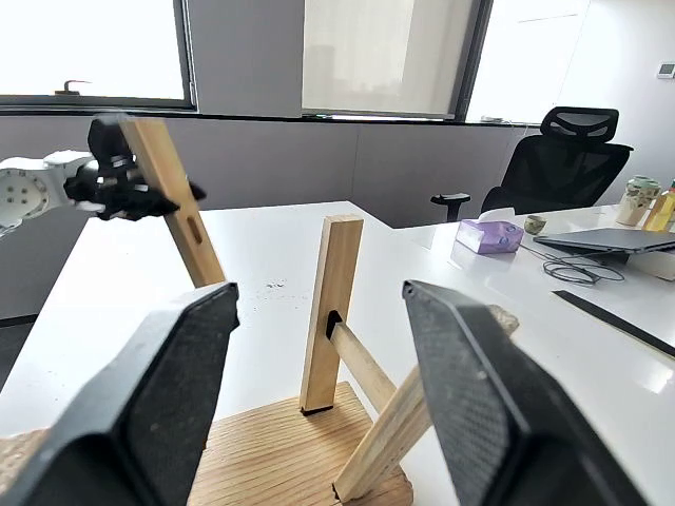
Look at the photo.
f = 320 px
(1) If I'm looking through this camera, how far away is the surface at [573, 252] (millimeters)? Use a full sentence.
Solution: In camera coordinates, the surface at [573, 252] has a depth of 785 mm.
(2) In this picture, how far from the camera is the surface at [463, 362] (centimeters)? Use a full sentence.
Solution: The distance from the camera to the surface at [463, 362] is 6.8 cm.
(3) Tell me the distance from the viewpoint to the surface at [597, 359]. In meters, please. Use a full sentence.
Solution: The camera sees the surface at [597, 359] at a depth of 0.456 m.
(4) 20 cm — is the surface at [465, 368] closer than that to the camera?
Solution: yes
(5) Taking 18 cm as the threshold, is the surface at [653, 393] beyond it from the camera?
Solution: yes
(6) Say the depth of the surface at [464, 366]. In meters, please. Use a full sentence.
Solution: The surface at [464, 366] appears at a camera distance of 0.067 m.
